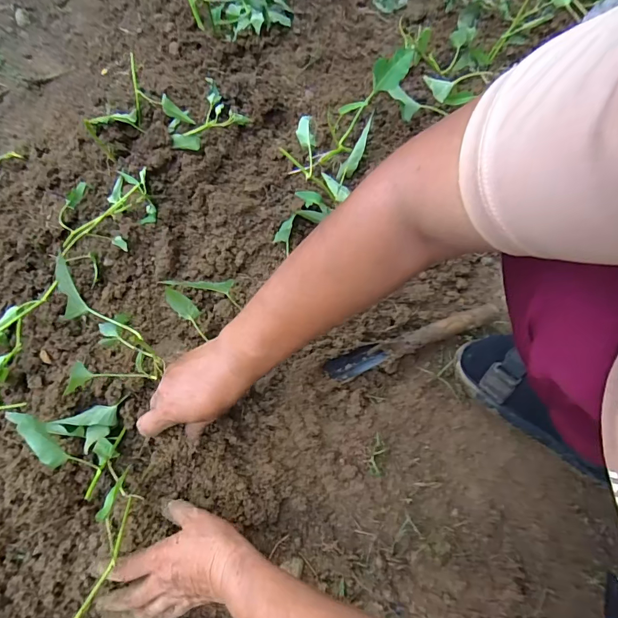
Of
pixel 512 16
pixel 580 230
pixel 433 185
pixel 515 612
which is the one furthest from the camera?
pixel 512 16

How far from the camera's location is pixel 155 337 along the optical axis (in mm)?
504

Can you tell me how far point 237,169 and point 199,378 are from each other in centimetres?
35.7

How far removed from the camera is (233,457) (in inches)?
19.08

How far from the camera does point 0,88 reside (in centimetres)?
71.6

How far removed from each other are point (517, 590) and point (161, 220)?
0.639 metres

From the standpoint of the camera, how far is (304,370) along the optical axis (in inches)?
19.70

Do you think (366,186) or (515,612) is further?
(515,612)

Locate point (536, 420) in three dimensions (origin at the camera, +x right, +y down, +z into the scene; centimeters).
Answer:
(27.4, 13.7, 52.8)

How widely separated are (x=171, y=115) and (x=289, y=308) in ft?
1.357

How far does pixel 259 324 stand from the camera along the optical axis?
0.338 metres

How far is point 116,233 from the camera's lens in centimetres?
52.4

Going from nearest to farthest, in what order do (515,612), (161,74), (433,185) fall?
(433,185) → (515,612) → (161,74)

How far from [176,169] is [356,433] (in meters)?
0.445

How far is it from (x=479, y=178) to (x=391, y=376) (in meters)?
0.371

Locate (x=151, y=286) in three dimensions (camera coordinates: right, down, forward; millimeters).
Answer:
(-216, -31, 535)

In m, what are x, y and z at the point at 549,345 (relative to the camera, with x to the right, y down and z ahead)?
(0.152, 0.024, 0.279)

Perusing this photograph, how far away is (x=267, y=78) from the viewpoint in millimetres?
641

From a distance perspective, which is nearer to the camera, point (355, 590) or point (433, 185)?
point (433, 185)

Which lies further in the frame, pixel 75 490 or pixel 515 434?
pixel 515 434

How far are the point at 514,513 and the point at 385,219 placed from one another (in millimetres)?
453

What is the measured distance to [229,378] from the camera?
1.183 ft

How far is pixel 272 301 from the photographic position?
0.328 meters
